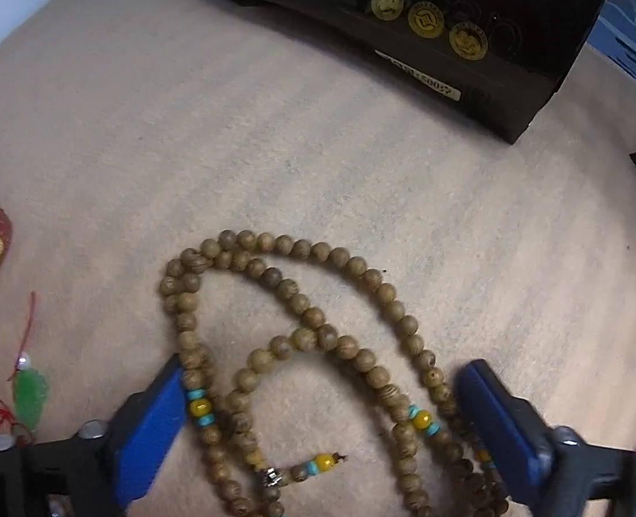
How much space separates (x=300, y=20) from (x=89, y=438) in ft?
0.721

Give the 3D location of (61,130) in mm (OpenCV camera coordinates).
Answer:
(-145, -72, 150)

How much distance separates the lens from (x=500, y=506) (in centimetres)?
8.5

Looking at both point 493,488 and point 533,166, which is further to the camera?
point 533,166

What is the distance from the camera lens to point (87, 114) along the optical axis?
15.3 cm

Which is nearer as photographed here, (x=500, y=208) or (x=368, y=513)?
(x=368, y=513)

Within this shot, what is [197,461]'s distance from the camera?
0.316 feet

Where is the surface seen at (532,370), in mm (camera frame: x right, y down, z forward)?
(77, 41, 106)

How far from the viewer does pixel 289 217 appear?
12.8 centimetres

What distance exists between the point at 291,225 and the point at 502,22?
11.3 centimetres

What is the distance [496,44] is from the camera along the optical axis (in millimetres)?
104

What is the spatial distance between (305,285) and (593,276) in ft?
0.406

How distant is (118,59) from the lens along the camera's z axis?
169 millimetres

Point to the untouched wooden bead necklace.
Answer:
(300, 322)

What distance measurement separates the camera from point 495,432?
79 mm

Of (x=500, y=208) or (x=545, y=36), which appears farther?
(x=500, y=208)

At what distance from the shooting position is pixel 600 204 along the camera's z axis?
0.132m

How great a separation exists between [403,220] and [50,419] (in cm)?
16.1
